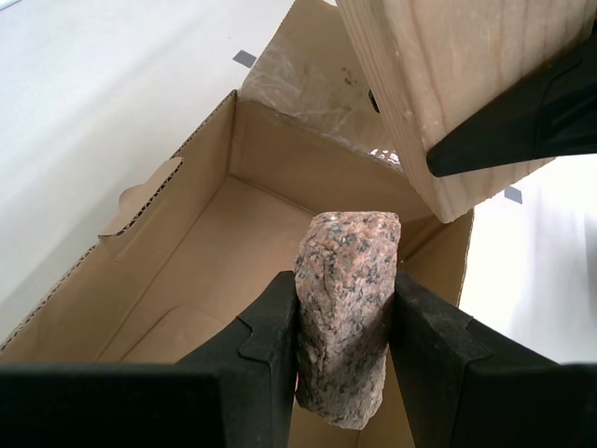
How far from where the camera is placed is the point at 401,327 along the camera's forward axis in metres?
0.086

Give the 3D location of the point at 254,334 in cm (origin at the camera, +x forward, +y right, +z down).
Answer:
(6.7, -0.9, 2.0)

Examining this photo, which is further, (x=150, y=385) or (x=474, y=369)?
(x=474, y=369)

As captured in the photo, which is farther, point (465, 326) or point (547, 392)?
point (465, 326)

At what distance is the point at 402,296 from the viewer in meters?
0.086

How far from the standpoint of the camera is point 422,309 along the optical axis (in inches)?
3.06

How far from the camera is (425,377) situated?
0.073m

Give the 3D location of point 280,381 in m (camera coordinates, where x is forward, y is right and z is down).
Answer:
(0.068, -0.005, 0.029)

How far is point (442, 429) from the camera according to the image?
6.7 centimetres

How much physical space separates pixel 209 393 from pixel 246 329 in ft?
0.111

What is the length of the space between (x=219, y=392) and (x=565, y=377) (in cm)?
3.6

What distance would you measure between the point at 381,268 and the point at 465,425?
1.47 inches

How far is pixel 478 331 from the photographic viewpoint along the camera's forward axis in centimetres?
6.8

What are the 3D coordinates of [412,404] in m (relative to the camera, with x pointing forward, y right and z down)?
(0.081, 0.024, 0.040)

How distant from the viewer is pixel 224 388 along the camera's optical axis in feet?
0.126

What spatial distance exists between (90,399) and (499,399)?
50mm

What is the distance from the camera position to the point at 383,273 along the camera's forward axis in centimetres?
8.9

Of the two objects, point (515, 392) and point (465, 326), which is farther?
point (465, 326)

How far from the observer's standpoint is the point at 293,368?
3.32 inches

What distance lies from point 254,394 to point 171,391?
18 millimetres
